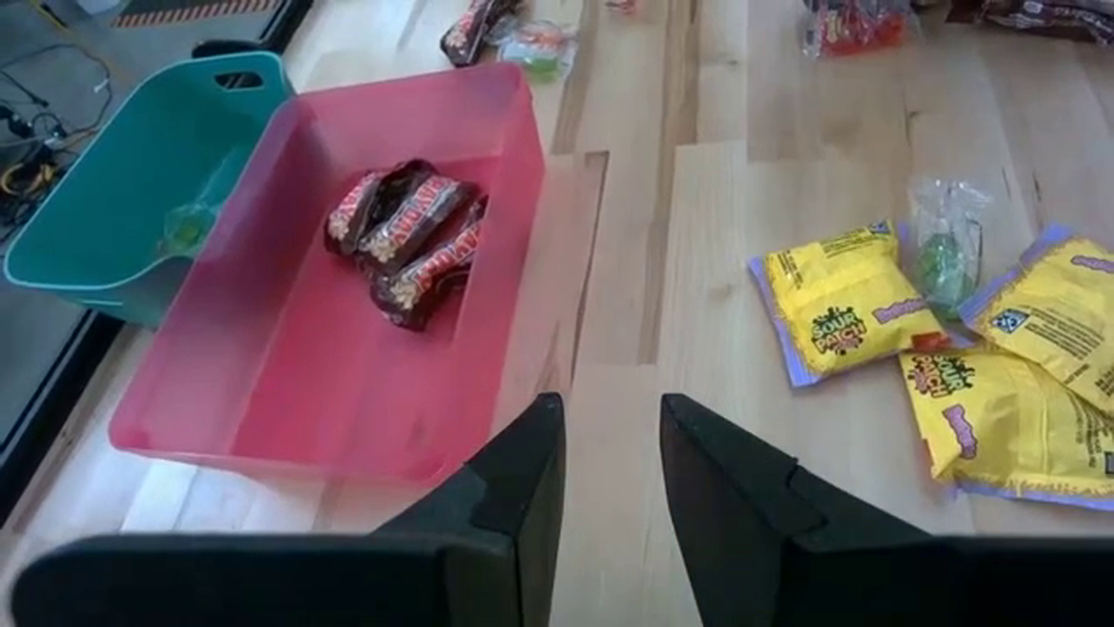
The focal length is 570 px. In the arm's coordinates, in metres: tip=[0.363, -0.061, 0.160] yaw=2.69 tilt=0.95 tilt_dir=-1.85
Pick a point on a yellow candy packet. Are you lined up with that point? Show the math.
Yellow candy packet: pixel (1041, 310)
Going straight down, the gripper lands at: (674, 566)
Offset right in the picture ≈ 0.167 m
Offset up in the picture ≈ 0.090 m
Picture right, in the arm's axes = (cos(yaw), sin(yaw)) = (cos(2.69), sin(2.69)) = (-0.900, 0.436)
Picture up, in the arm's axes = (-sin(yaw), cos(yaw)) = (-0.436, -0.900)
Move = offset right · picture right + offset up · picture up = 0.167 · (-0.900, 0.436) + 0.090 · (-0.436, -0.900) = (-0.190, -0.008) m
Target = tip + move = (0.363, -0.061) + (-0.190, -0.008) = (0.173, -0.069) m
Length of the move = √((-0.190)² + (-0.008)²) = 0.190 m
Lined up (within 0.02 m)? 0.190 ≥ 0.02, so no
